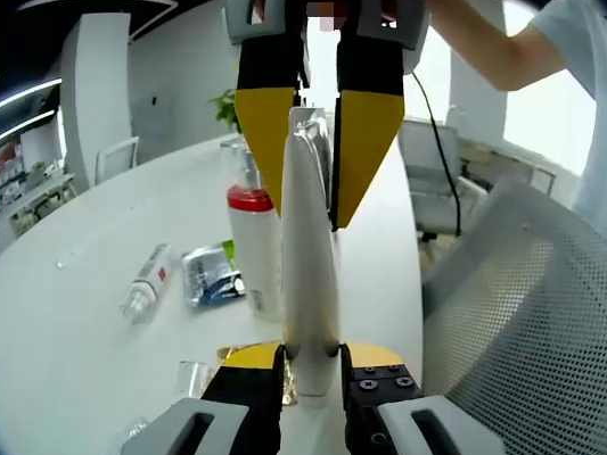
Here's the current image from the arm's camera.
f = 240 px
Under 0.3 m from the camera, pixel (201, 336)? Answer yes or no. yes
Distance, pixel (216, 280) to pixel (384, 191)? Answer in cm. Just about 41.7 cm.
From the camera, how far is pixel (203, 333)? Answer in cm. Its depth is about 20.4 cm.
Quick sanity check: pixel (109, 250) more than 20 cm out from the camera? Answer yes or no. yes
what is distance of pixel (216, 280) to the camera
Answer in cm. The depth is 26.8 cm.
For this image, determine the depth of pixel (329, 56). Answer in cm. 183.0 cm or so.
